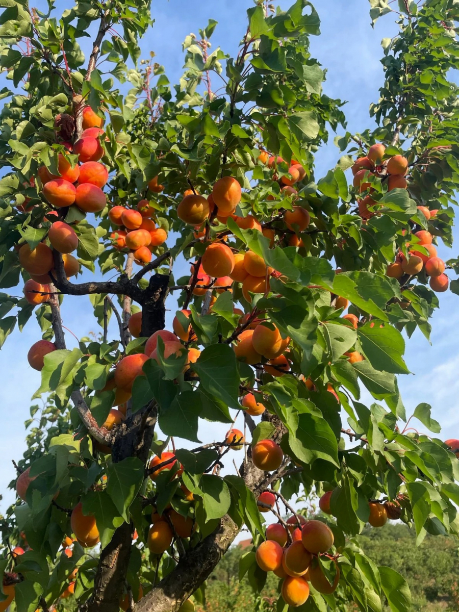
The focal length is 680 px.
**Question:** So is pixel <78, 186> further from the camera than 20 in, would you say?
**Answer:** Yes

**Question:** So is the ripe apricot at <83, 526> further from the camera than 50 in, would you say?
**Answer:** No

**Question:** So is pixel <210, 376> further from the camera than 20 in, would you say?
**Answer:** Yes

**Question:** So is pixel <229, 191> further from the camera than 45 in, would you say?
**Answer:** No

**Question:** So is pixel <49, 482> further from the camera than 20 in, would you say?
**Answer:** Yes

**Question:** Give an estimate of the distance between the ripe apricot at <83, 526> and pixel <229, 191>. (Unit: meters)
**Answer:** 0.432 m

